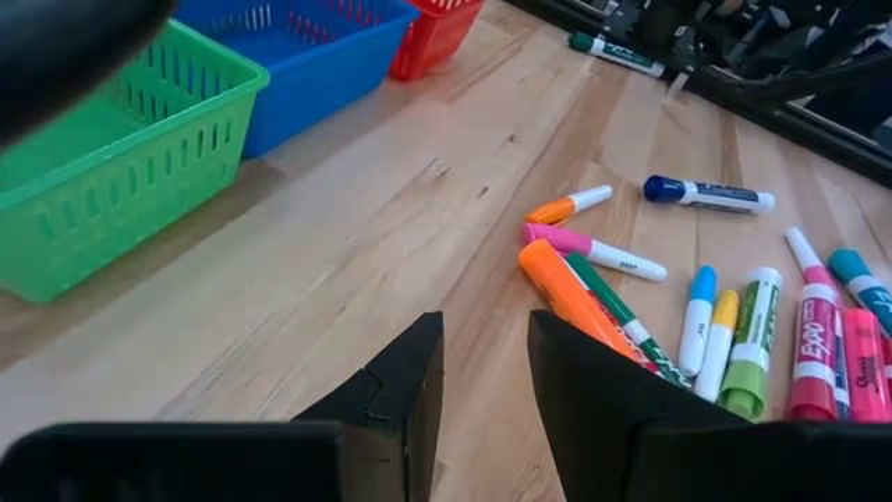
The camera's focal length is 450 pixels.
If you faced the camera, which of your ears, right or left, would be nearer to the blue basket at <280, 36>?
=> right
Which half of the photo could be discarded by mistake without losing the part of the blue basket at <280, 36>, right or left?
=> right
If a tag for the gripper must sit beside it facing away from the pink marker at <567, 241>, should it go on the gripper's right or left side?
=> left
